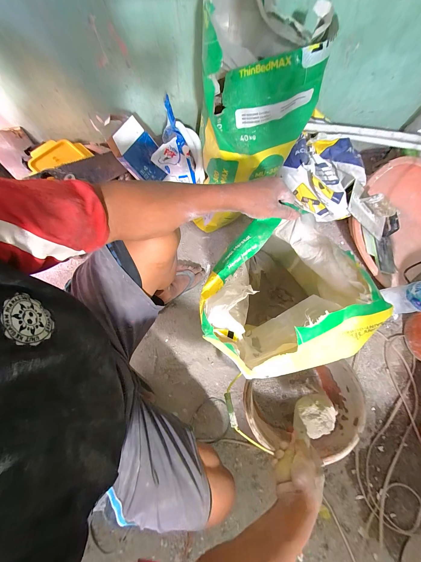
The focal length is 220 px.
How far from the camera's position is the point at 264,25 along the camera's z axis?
1.524ft

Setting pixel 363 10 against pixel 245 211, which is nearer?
pixel 245 211

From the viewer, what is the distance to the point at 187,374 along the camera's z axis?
0.724 metres

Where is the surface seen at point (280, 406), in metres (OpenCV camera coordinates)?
(0.207, 0.375, 0.642)

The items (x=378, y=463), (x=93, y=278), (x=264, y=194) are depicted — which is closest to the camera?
(x=264, y=194)

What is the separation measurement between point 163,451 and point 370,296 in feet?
1.640

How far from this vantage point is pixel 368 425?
0.688 metres

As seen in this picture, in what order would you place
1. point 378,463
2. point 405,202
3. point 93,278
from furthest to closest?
point 405,202, point 378,463, point 93,278

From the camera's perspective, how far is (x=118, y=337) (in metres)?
0.452

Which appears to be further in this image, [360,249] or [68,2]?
[360,249]

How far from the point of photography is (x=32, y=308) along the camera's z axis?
21.8cm

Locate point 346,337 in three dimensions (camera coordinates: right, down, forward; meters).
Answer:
(0.206, 0.086, 0.326)

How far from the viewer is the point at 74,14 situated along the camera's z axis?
49.1 centimetres

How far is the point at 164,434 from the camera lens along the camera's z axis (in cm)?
48.1

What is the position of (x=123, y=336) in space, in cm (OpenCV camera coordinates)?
(-18.4, 11.8, 45.7)

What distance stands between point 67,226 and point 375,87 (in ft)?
3.182

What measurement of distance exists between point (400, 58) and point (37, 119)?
111.1cm

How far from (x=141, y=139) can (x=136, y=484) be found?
0.820 meters

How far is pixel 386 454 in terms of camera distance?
0.661 m

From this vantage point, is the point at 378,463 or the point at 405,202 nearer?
the point at 378,463

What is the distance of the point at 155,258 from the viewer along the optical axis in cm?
39.5

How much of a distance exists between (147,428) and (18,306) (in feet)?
1.319

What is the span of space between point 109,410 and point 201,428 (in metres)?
0.501
